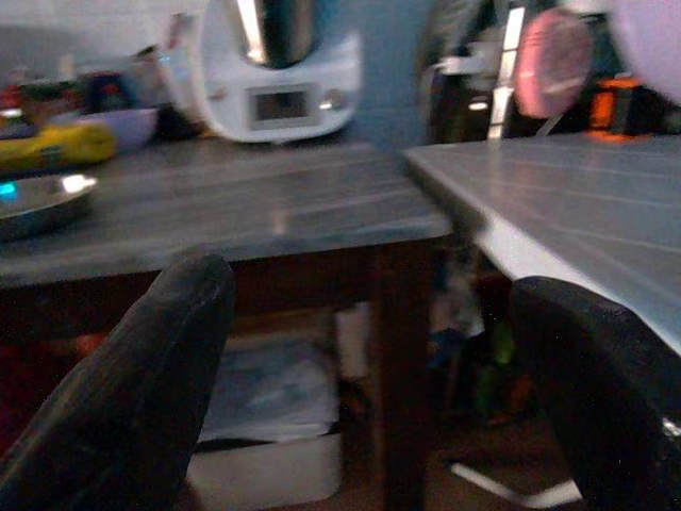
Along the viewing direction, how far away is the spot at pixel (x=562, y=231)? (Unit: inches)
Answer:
Roughly 14.0 in from the viewpoint.
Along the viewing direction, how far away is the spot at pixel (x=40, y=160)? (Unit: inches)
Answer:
Roughly 25.4 in from the viewpoint.
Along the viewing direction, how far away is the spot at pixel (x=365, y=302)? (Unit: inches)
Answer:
Roughly 17.8 in from the viewpoint.
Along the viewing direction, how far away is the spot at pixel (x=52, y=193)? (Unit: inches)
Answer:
Roughly 19.4 in from the viewpoint.
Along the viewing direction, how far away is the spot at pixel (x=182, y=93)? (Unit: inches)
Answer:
Roughly 35.0 in from the viewpoint.
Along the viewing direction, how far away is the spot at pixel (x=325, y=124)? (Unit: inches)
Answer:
Roughly 28.2 in from the viewpoint.
